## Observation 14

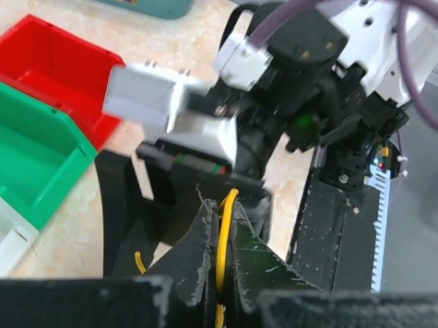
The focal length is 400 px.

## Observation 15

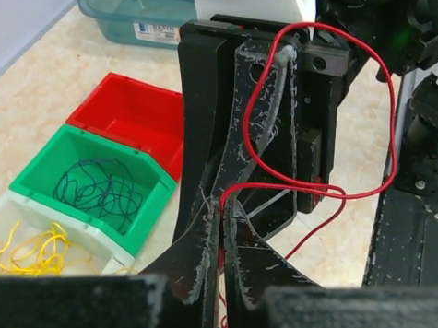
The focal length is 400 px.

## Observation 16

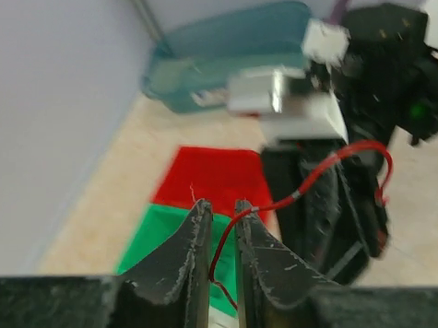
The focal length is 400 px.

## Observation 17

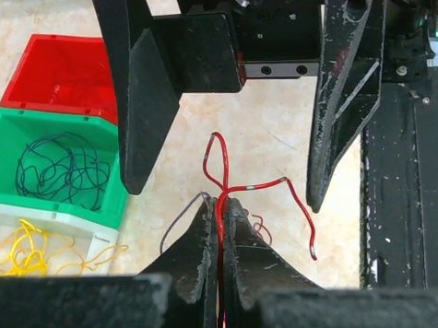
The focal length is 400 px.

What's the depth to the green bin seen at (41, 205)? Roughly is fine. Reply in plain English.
From the viewpoint of this photo, the green bin seen at (41, 205) is 44 centimeters away.
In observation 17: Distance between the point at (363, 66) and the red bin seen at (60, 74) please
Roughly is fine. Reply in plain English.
The vector from the point at (363, 66) to the red bin seen at (60, 74) has a length of 52 centimeters.
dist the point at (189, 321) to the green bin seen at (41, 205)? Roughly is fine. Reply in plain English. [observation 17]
As the crow flies, the point at (189, 321) to the green bin seen at (41, 205) is 44 centimeters.
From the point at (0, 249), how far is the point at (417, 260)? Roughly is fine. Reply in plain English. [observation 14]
The 3D distance between the point at (0, 249) and the point at (417, 260) comes to 54 centimeters.
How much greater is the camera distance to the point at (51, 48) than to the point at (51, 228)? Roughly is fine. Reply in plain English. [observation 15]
The point at (51, 48) sits deeper in the scene than the point at (51, 228), by 27 centimeters.
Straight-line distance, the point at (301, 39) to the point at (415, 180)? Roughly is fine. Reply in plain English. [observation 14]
distance from the point at (301, 39) to the point at (415, 180) is roughly 52 centimeters
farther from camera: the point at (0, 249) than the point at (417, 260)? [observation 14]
no
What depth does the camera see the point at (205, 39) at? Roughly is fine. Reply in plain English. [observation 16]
Looking through the camera, the point at (205, 39) is about 96 centimeters away.
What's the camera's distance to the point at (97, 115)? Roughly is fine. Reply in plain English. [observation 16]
The point at (97, 115) is at a depth of 90 centimeters.
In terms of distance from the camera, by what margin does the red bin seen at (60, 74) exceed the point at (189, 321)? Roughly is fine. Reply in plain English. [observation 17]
The depth of the red bin seen at (60, 74) minus the depth of the point at (189, 321) comes out to 55 centimeters.
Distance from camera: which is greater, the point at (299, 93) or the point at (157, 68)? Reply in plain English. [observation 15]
Between the point at (299, 93) and the point at (157, 68), the more distant from the lens is the point at (157, 68).
